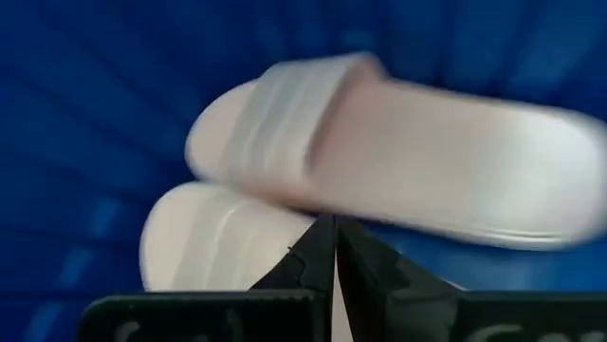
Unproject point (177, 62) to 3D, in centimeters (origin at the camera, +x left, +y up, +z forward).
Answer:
(8.3, 7.2, 19.8)

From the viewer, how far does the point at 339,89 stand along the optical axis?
0.187 m

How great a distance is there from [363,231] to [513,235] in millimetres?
113

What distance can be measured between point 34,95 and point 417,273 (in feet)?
0.599

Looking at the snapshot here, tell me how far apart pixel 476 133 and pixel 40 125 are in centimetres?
23.2

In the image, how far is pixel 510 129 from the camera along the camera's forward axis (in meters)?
0.171

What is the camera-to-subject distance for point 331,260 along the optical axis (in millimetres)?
71

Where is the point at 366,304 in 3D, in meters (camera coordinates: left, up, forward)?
(-0.014, -0.030, 0.069)

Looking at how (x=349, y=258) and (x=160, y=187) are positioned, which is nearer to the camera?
(x=349, y=258)

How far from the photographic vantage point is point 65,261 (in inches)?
7.00

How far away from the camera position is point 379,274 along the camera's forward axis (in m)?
0.064

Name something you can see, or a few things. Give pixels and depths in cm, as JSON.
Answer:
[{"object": "pink slides", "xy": [408, 151], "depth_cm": 18.7}]

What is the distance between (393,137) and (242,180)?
0.098 m

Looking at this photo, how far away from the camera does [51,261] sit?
17.1 centimetres

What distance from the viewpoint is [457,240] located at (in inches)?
6.89

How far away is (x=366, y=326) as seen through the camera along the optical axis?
69 mm

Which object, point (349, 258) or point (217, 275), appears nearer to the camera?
point (349, 258)

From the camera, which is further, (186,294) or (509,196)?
(509,196)
